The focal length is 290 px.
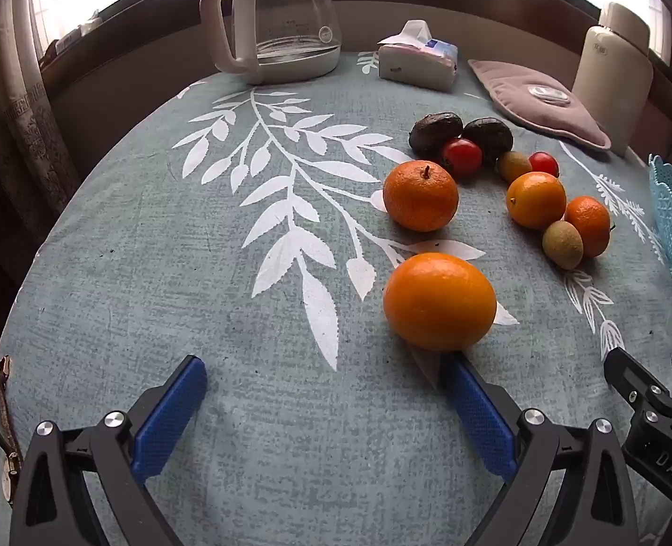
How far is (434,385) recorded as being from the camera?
0.341ft

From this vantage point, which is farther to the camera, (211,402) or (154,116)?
(154,116)

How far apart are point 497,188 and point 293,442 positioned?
0.195 meters

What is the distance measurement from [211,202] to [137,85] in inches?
23.50

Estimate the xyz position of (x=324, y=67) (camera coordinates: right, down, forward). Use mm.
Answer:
(-12, -273, 314)

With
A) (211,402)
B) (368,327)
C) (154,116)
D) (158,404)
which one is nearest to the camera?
(158,404)

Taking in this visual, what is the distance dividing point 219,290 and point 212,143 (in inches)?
5.73

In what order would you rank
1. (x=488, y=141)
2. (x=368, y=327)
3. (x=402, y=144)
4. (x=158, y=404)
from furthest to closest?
1. (x=402, y=144)
2. (x=488, y=141)
3. (x=368, y=327)
4. (x=158, y=404)

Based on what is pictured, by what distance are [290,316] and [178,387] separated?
0.057 metres

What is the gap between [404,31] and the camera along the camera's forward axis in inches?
12.05

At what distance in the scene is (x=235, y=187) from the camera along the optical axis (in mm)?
175

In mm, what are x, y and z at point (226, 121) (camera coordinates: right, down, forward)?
(-100, -141, 229)

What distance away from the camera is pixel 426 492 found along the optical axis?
0.255ft

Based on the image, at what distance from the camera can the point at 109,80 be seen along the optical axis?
16.21 inches

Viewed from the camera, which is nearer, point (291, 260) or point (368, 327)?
point (368, 327)

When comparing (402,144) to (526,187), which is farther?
(402,144)

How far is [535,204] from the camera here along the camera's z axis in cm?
13.5

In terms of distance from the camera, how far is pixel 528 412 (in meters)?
0.065

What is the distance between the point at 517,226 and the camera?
15.5cm

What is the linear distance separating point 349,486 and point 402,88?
34.6 centimetres

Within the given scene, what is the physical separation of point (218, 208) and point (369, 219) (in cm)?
9.1

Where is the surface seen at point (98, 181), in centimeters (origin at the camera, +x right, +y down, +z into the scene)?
(-21.2, -8.3, 18.6)

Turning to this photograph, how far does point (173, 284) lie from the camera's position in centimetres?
13.3
